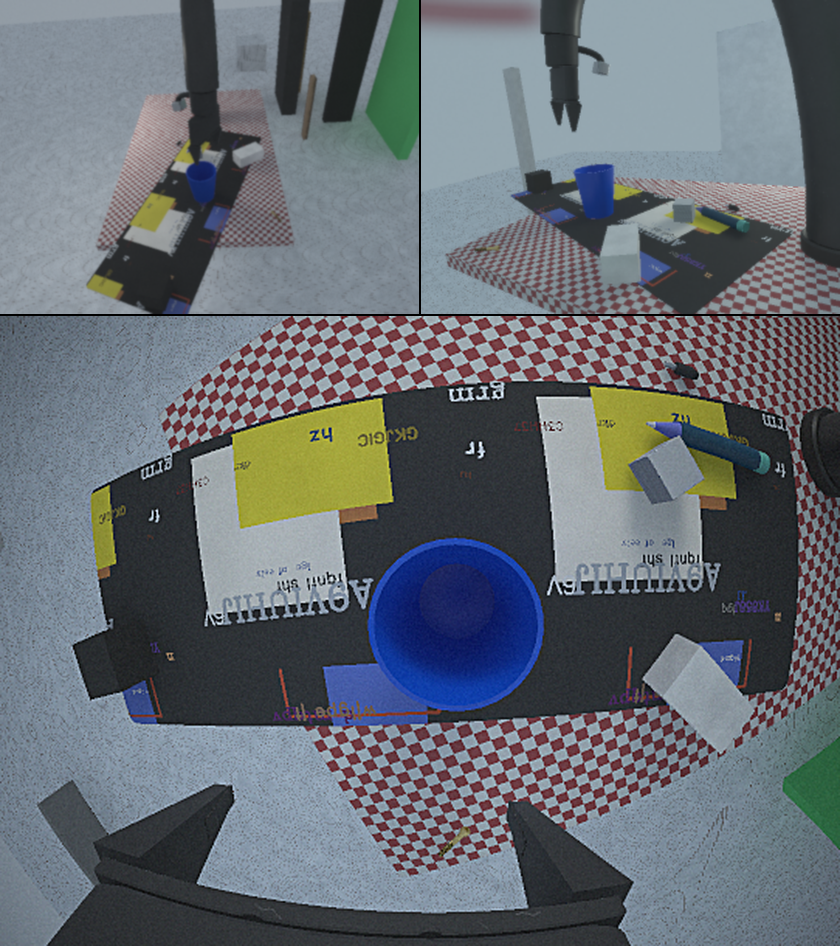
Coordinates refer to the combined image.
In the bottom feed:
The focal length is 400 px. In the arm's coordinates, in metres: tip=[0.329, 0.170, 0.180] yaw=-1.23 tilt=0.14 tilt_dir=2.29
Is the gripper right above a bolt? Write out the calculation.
Bolt: at (455, 841)
Spot straight below the gripper: (423, 651)
Offset right in the picture ≈ 0.042 m
Offset up in the picture ≈ -0.180 m
Picture right, in the arm's axes = (cos(yaw), sin(yaw)) = (cos(-1.23), sin(-1.23)) = (0.334, -0.942)
Picture up, in the arm's axes = (-sin(yaw), cos(yaw)) = (0.942, 0.334)
Move = offset right · picture right + offset up · picture up = 0.042 · (0.334, -0.942) + (-0.180) · (0.942, 0.334) = (-0.156, -0.100) m
Goal = tip + move = (0.329, 0.170) + (-0.156, -0.100) = (0.173, 0.070) m
Distance to move = √((-0.156)² + (-0.100)²) = 0.185 m
Lined up (within 0.02 m)? 0.185 ≥ 0.02, so no
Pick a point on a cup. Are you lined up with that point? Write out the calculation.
Cup: at (456, 624)
Spot straight below the gripper: (423, 651)
Offset right in the picture ≈ 0.024 m
Offset up in the picture ≈ 0.025 m
Picture right, in the arm's axes = (cos(yaw), sin(yaw)) = (cos(-1.23), sin(-1.23)) = (0.334, -0.942)
Picture up, in the arm's axes = (-sin(yaw), cos(yaw)) = (0.942, 0.334)
Move = offset right · picture right + offset up · picture up = 0.024 · (0.334, -0.942) + 0.025 · (0.942, 0.334) = (0.032, -0.014) m
Goal = tip + move = (0.329, 0.170) + (0.032, -0.014) = (0.361, 0.156) m
Distance to move = √(0.032² + (-0.014)²) = 0.035 m
Lined up (within 0.02 m)? 0.035 ≥ 0.02, so no
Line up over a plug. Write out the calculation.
Plug: at (682, 369)
Spot straight below the gripper: (423, 651)
Offset right in the picture ≈ 0.200 m
Offset up in the picture ≈ 0.253 m
Picture right, in the arm's axes = (cos(yaw), sin(yaw)) = (cos(-1.23), sin(-1.23)) = (0.334, -0.942)
Picture up, in the arm's axes = (-sin(yaw), cos(yaw)) = (0.942, 0.334)
Move = offset right · picture right + offset up · picture up = 0.200 · (0.334, -0.942) + 0.253 · (0.942, 0.334) = (0.305, -0.104) m
Goal = tip + move = (0.329, 0.170) + (0.305, -0.104) = (0.634, 0.066) m
Distance to move = √(0.305² + (-0.104)²) = 0.322 m
Lined up before moving (within 0.02 m)? 0.322 ≥ 0.02, so no
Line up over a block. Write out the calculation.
Block: at (699, 692)
Spot straight below the gripper: (423, 651)
Offset right in the picture ≈ 0.217 m
Offset up in the picture ≈ -0.003 m
Picture right, in the arm's axes = (cos(yaw), sin(yaw)) = (cos(-1.23), sin(-1.23)) = (0.334, -0.942)
Picture up, in the arm's axes = (-sin(yaw), cos(yaw)) = (0.942, 0.334)
Move = offset right · picture right + offset up · picture up = 0.217 · (0.334, -0.942) + (-0.003) · (0.942, 0.334) = (0.070, -0.205) m
Goal = tip + move = (0.329, 0.170) + (0.070, -0.205) = (0.399, -0.035) m
Distance to move = √(0.070² + (-0.205)²) = 0.217 m
Lined up before moving (within 0.02 m)? 0.217 ≥ 0.02, so no
